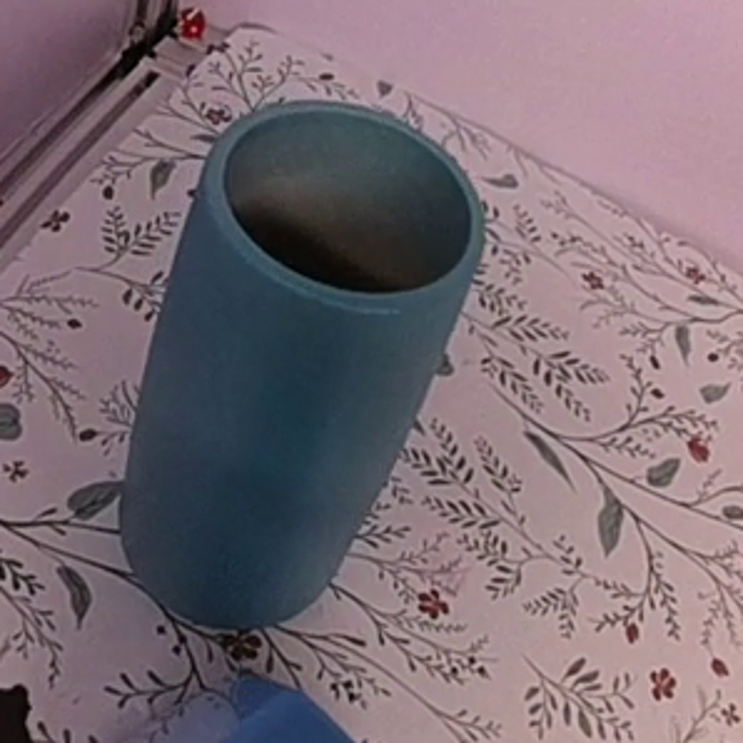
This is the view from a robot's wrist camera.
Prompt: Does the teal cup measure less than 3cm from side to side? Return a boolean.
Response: false

